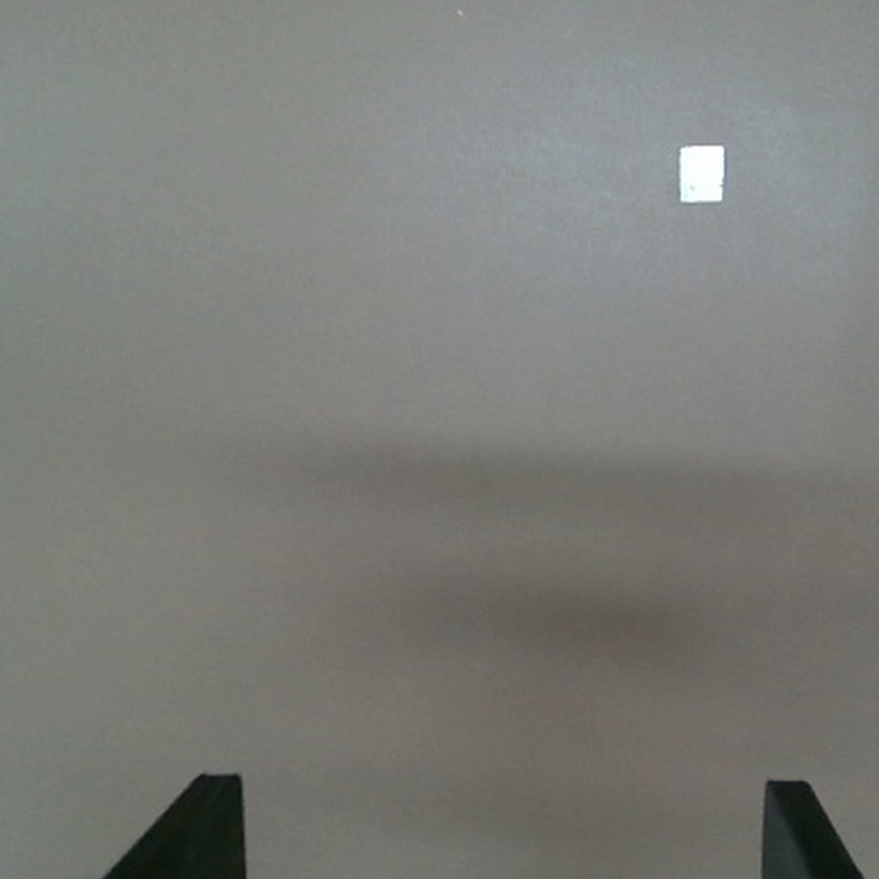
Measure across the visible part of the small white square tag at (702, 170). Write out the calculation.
Physical size ≈ 3.1 cm
Edge pixels: (702, 146), (702, 203)
Size in the image = 203 − 146 = 57 px
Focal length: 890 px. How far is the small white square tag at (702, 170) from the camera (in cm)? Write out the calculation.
Distance = focal length × physical size ÷ size in the image = 890 × 3.1 ÷ 57 = 48.4 cm
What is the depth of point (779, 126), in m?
0.49
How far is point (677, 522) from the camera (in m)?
0.54
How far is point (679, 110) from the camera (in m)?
0.49
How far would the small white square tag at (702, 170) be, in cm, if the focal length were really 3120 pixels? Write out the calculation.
Distance = focal length × physical size ÷ size in the image = 3120 × 3.1 ÷ 57 = 169.7 cm
